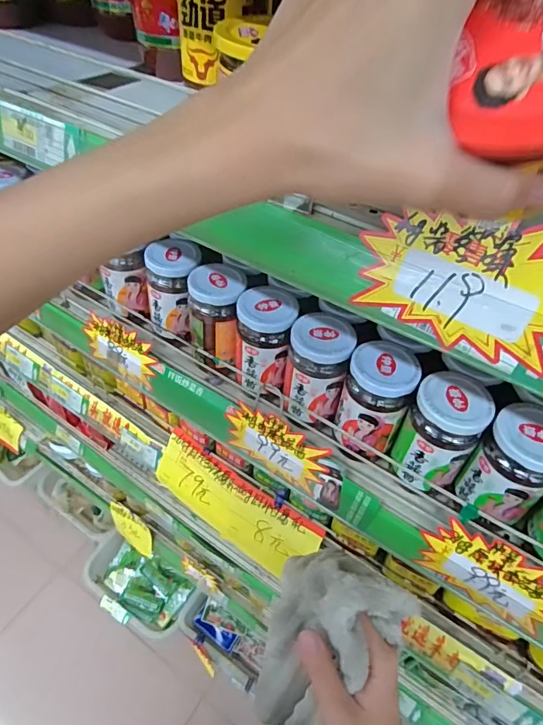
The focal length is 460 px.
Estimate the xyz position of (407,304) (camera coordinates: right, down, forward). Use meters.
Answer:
(0.078, -0.033, 0.261)

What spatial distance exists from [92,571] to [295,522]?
0.869 metres

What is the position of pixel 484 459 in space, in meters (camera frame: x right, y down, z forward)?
(0.172, 0.078, 0.371)

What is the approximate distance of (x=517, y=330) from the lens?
0.235 metres

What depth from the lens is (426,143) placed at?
6.22 inches

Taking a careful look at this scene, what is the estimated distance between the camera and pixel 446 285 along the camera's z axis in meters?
0.247

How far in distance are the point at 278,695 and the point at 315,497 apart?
163mm

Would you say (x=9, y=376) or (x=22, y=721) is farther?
(x=22, y=721)

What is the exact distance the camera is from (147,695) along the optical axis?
4.177ft

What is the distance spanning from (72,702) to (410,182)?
1.672m

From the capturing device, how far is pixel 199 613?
1.132 m

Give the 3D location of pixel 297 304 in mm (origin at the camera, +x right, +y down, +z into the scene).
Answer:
(25, -55, 437)

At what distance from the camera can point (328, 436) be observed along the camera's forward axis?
45.8cm

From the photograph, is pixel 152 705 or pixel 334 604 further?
pixel 152 705

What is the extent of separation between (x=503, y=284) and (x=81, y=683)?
162.6 centimetres

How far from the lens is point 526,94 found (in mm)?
153

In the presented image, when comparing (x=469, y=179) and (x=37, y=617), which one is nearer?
(x=469, y=179)

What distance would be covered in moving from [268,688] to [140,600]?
3.051 ft

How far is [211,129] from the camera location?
0.556ft

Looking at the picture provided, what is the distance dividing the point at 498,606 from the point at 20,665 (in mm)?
1474

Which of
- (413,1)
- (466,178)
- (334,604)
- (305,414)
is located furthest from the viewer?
(305,414)

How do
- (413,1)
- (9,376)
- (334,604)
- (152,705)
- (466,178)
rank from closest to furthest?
(413,1) < (466,178) < (334,604) < (9,376) < (152,705)

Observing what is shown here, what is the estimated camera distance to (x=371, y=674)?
1.060 feet
